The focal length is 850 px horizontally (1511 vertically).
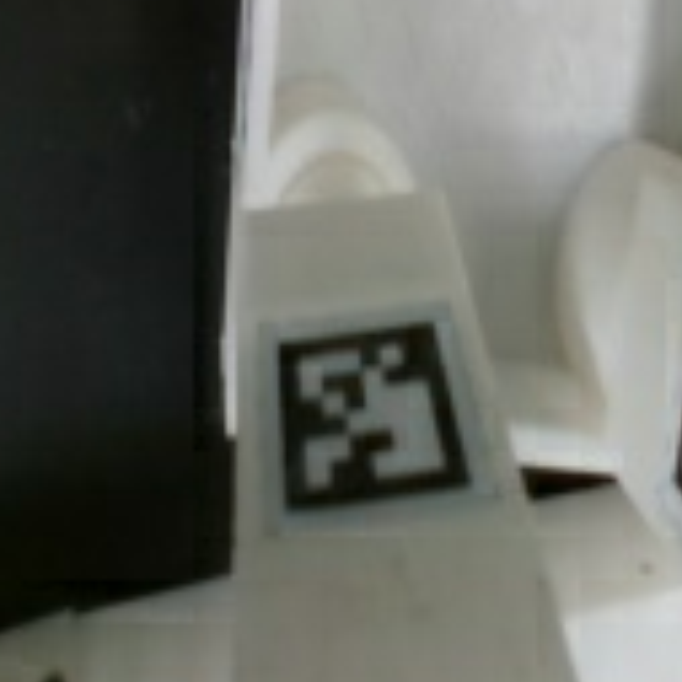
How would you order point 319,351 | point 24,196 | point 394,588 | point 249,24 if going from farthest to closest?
point 24,196, point 249,24, point 319,351, point 394,588

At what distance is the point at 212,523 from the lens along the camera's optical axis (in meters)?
0.17

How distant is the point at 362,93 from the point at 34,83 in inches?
2.33

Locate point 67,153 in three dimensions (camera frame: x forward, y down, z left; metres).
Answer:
(0.156, -0.019, 0.050)

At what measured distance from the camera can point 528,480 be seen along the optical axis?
17.2 centimetres

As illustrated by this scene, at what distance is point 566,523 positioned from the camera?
0.528 ft

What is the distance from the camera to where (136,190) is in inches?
6.26

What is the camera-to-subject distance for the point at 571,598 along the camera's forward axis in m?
0.16

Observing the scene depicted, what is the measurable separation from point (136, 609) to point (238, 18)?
0.212 ft

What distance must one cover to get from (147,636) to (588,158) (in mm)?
101

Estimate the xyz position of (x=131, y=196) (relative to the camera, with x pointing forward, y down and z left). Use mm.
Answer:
(159, -15, 39)

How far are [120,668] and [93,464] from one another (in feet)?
0.09

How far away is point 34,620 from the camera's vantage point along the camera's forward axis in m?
0.17

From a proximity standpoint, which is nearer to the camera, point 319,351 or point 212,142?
point 319,351

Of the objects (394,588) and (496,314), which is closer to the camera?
(394,588)

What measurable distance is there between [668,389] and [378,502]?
0.228 feet

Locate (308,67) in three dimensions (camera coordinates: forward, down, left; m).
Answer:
(0.159, -0.029, 0.006)

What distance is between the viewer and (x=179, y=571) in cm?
17.2

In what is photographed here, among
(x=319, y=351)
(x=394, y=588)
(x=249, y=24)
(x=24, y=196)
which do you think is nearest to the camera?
(x=394, y=588)

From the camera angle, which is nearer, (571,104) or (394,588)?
(394,588)

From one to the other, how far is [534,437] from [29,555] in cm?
9.6

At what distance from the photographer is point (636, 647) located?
0.16m

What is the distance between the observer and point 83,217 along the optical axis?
0.16m
